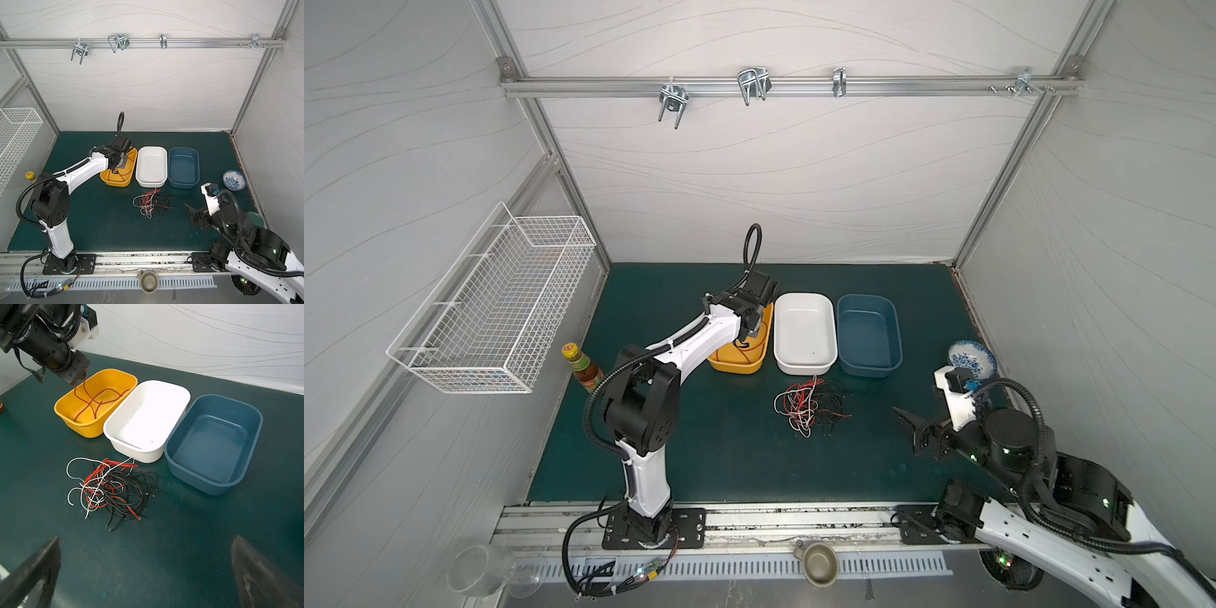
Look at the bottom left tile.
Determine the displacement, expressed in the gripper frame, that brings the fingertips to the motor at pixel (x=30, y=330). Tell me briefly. 0.174 m to the left, 0.120 m up and 0.252 m forward, relative to the hand.
